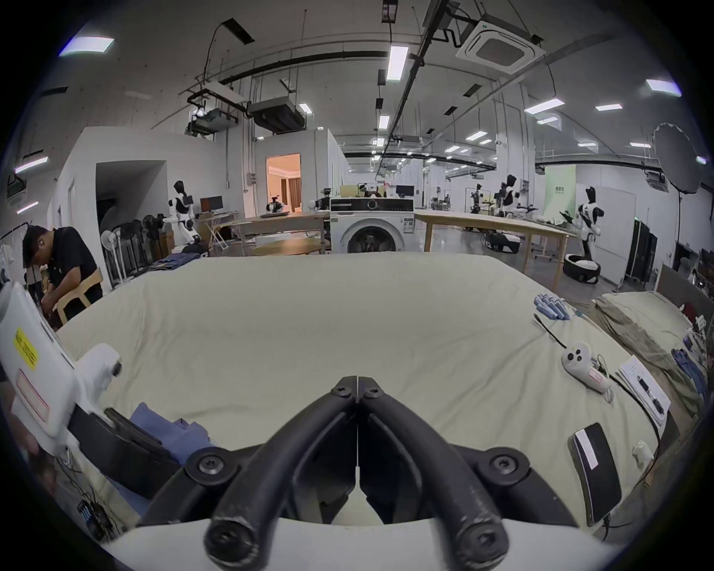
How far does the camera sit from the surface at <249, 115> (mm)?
3982
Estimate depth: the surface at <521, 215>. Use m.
3.144
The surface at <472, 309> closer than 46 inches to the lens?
yep
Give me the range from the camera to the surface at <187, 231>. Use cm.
288.6
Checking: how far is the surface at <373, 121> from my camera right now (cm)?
630.3
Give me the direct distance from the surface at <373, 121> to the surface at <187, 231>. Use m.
7.150
